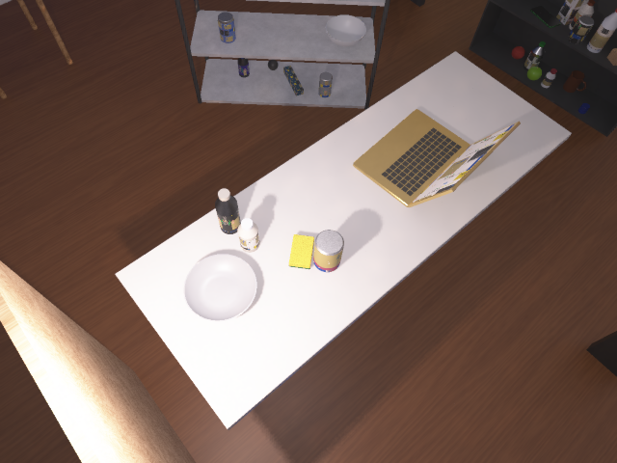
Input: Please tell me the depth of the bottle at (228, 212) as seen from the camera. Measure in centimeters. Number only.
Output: 122
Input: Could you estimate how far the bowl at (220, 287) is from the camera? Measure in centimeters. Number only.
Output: 124
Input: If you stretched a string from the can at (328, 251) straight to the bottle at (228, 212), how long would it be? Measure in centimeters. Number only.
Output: 28
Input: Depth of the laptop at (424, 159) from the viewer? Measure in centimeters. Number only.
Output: 146
